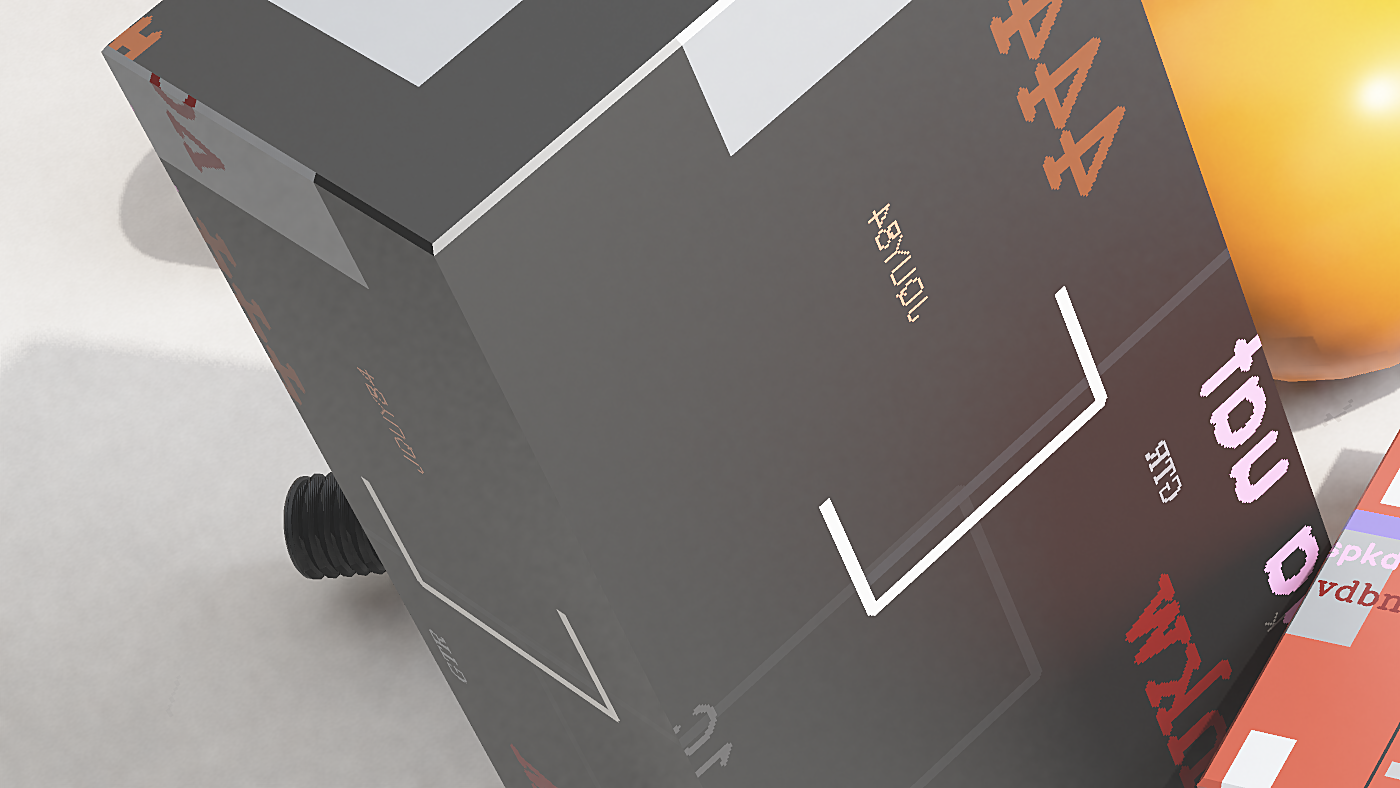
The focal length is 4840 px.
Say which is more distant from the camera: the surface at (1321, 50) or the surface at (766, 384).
the surface at (1321, 50)

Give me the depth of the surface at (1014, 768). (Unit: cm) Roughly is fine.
61 cm

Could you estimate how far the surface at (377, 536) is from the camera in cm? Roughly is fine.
61 cm

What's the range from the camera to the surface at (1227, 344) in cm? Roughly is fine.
61 cm

